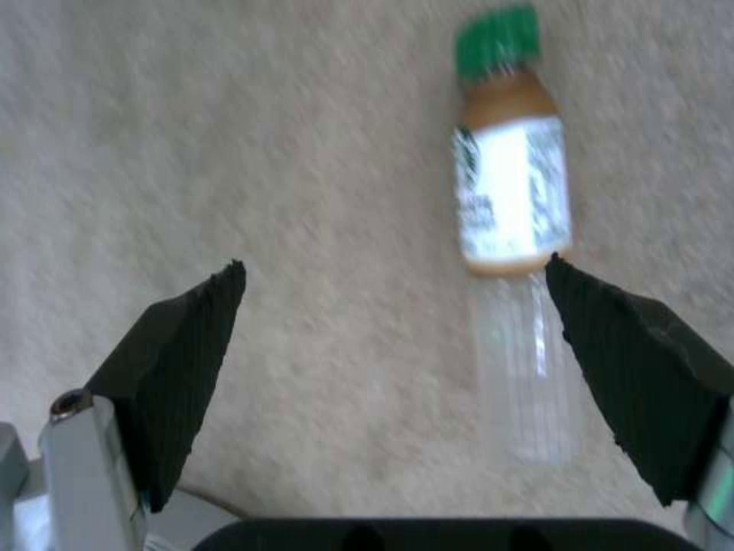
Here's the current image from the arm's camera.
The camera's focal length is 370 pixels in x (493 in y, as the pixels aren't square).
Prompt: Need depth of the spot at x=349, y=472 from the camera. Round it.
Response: ~28 centimeters

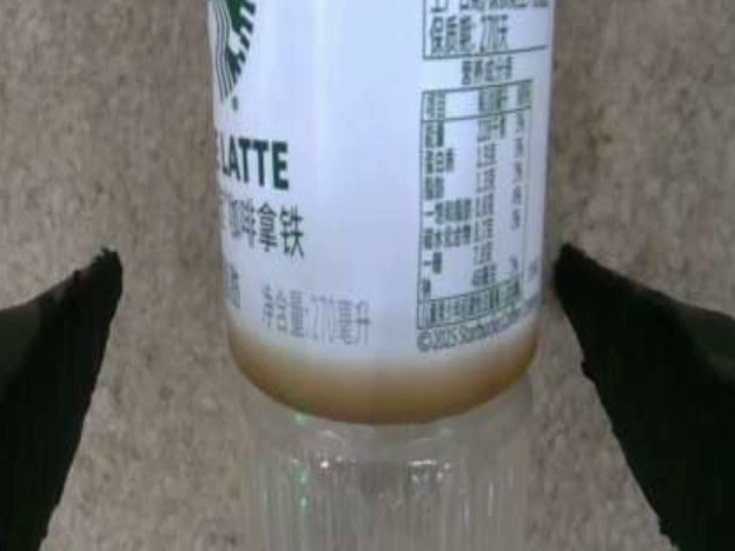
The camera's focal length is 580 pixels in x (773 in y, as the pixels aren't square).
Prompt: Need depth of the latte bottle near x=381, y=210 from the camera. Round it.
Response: ~9 centimeters

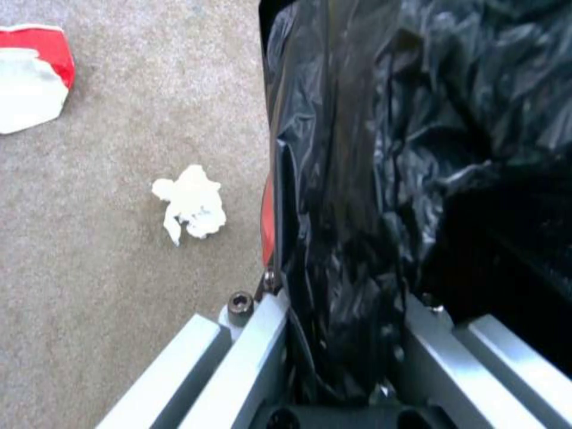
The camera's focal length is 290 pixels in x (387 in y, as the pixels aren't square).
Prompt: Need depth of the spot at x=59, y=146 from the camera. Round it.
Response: ~36 centimeters

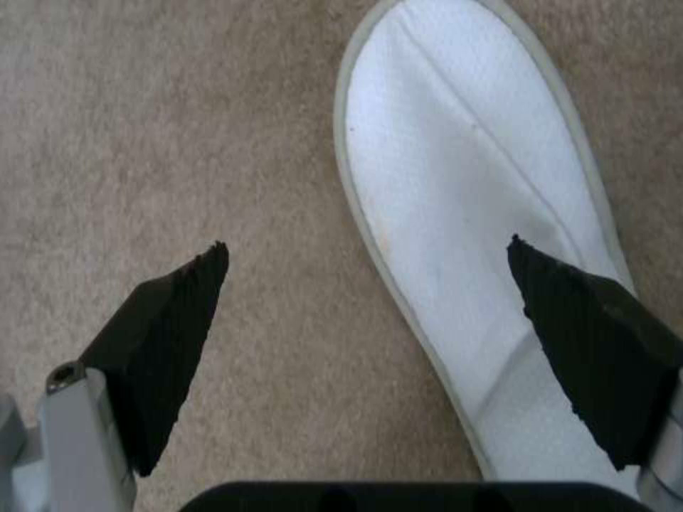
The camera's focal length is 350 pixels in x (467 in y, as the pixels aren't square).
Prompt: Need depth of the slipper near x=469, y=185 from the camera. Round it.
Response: ~16 centimeters

